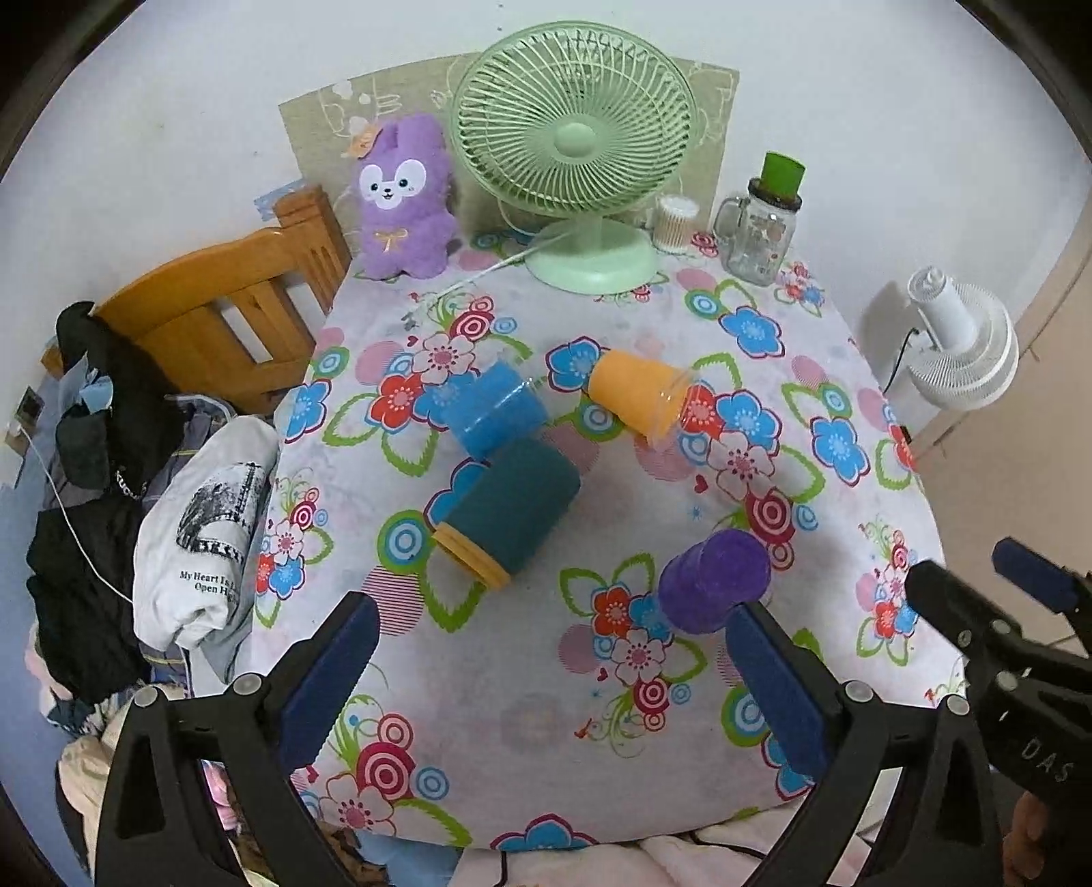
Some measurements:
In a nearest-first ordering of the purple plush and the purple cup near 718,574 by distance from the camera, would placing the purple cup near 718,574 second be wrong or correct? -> wrong
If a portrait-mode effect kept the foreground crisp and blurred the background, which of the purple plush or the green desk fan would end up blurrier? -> the purple plush
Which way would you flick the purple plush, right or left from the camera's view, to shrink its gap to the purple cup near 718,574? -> right
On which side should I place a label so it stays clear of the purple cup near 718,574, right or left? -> left
